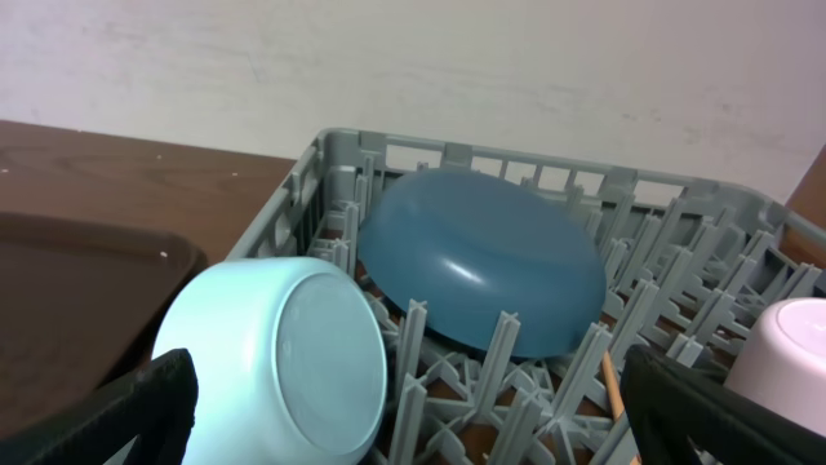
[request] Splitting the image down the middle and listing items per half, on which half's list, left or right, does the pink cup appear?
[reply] right
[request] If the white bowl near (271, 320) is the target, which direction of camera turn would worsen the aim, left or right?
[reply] right
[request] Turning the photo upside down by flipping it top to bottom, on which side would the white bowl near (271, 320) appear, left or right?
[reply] left
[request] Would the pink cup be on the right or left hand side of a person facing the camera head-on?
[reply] left
